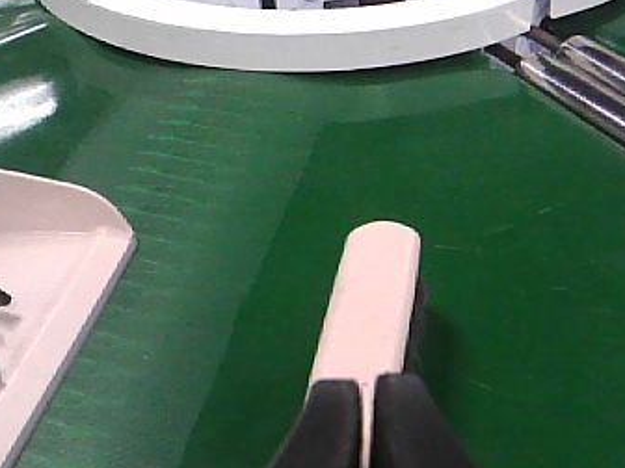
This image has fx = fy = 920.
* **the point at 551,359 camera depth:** 0.452 meters
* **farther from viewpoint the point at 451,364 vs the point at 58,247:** the point at 58,247
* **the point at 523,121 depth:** 0.625 meters
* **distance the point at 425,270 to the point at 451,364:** 0.072 meters
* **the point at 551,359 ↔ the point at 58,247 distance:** 0.282 meters
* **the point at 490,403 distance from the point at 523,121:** 0.256 meters
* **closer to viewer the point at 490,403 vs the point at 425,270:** the point at 490,403
